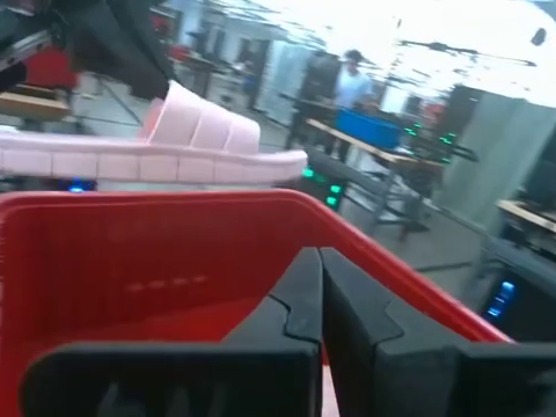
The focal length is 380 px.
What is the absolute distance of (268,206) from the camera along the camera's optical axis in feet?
1.986

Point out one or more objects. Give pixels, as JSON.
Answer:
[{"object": "held slide", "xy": [114, 147]}]

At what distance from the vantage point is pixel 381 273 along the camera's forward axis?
1.601 ft

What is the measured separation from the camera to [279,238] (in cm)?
64.2

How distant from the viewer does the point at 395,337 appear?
60 mm

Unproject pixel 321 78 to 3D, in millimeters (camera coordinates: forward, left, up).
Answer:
(4493, -519, 1558)

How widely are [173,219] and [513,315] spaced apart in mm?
2694

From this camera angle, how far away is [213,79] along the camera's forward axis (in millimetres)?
5393

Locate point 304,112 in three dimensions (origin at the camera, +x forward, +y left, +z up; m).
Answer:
(4.457, -0.308, 1.131)

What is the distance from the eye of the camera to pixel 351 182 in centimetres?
368.9

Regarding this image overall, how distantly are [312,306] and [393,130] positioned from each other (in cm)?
358.6

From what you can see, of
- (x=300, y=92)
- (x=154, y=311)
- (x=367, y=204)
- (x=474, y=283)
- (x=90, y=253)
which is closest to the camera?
(x=90, y=253)

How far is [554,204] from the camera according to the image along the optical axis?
2.902m

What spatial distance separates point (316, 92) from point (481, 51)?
1.847m

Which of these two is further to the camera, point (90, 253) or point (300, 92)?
point (300, 92)

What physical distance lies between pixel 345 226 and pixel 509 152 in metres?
4.890

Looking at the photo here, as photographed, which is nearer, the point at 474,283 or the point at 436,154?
the point at 474,283

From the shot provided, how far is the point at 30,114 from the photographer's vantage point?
1.640 metres
